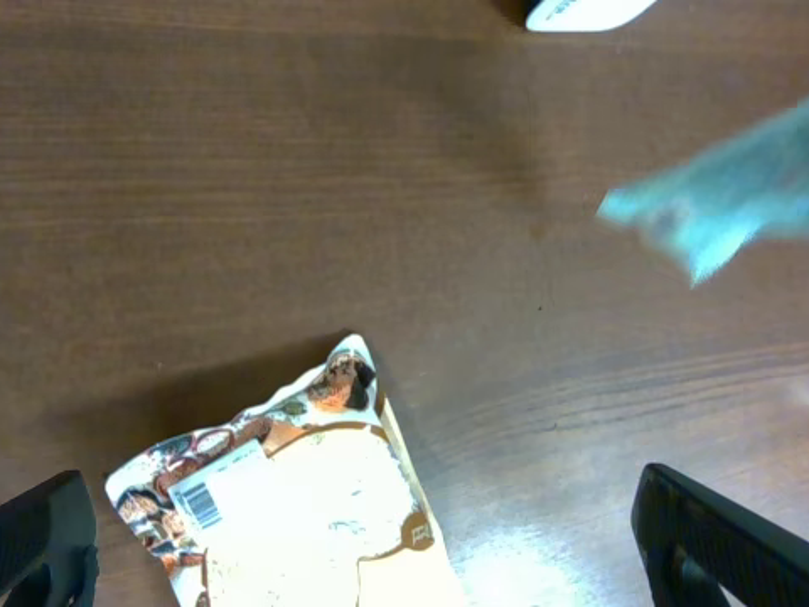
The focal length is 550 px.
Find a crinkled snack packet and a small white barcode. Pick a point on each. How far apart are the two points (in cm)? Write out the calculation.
Crinkled snack packet: at (273, 504), depth: about 28.9 cm
Small white barcode: at (199, 498), depth: about 27.1 cm
Gap in the image plane: about 3.5 cm
Depth gap = 28.9 - 27.1 = 1.8 cm
Straight-line distance = sqrt(gap in the image plane^2 + depth gap^2) = sqrt(3.5^2 + 1.8^2) = 3.9 cm
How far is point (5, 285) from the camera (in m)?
0.265
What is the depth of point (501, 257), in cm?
36.3
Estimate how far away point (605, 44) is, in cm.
38.9
